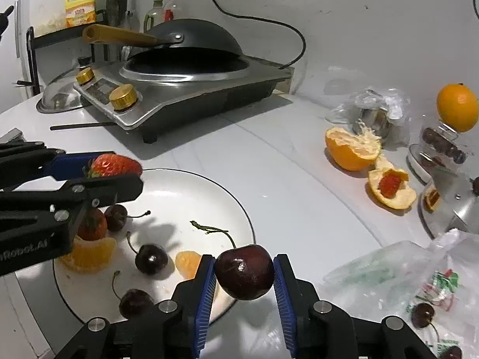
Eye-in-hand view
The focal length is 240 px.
(1) Suppose the wok at x=204, y=36 and the dark cherry at x=244, y=272 traded spots. Would the wok at x=204, y=36 then be nearer the camera than the dark cherry at x=244, y=272?
Solution: yes
(2) Scanning the photo from top to bottom, which of the wok at x=204, y=36 or the dark cherry at x=244, y=272 would you reach last?
Solution: the dark cherry
(3) If y coordinates were measured upward from the bottom edge of the photo, which of the wok at x=204, y=36 or the dark cherry at x=244, y=272 would have the smaller y?
Solution: the dark cherry
